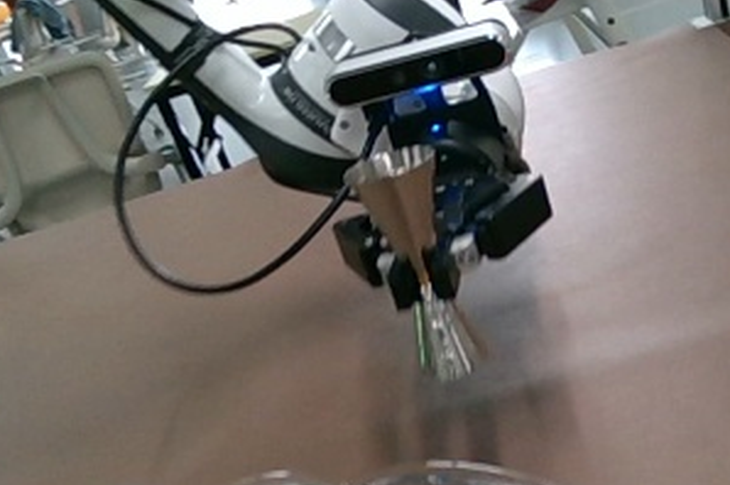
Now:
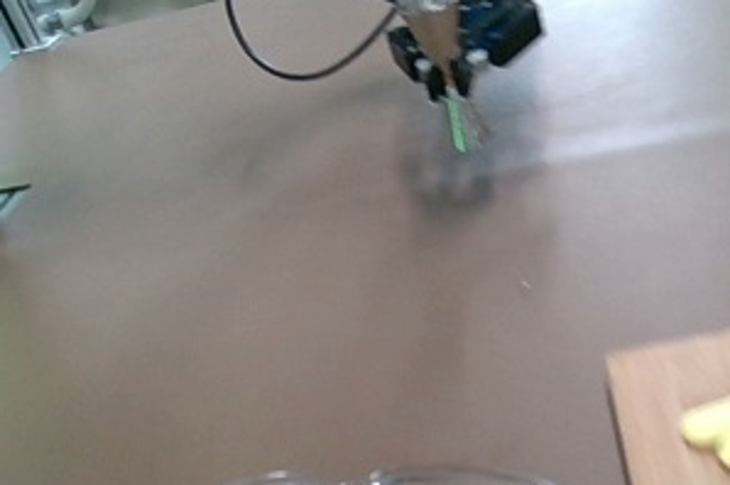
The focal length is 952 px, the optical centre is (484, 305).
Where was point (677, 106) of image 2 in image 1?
[725, 280]
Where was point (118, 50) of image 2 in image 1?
[38, 258]
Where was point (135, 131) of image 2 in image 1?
[52, 359]
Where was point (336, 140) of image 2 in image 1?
[300, 356]
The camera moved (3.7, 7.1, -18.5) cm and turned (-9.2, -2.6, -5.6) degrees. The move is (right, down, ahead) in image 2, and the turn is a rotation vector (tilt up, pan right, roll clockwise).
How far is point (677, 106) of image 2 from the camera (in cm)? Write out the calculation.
Match in image 1: (725, 280)
Lens distortion: small
With the camera's turn undone = (725, 280) rotated by (9.2, 2.6, 5.6) degrees = (785, 151)
Disparity in x = 785 - 677 = 108 px
Pixels from centre = 785 - 484 = 301 px
Depth = (focal length × move right - pixels from centre × move ahead) / disparity = (952 × 3.7 - 301 × (-18.5)) / 108 = (3522.4 - (-5568.5)) / 108 = 9090.9 / 108 = 84.2 cm
